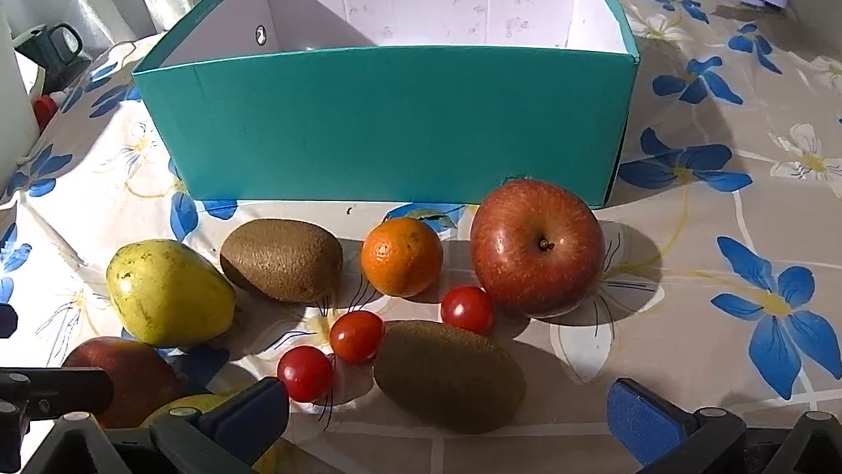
True or false: from the camera, it is false that the kiwi is right of the speckled yellow pear? Answer in JSON.

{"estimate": "false"}

Which object has less sideways clearance from the picture's right border, the kiwi or the speckled yellow pear? Answer in JSON.

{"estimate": "the kiwi"}

To avoid crossing, the arm entering from the image's left edge should take which object, the mandarin near column 402, row 257 or the shiny red apple? Answer in JSON.

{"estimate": "the mandarin"}

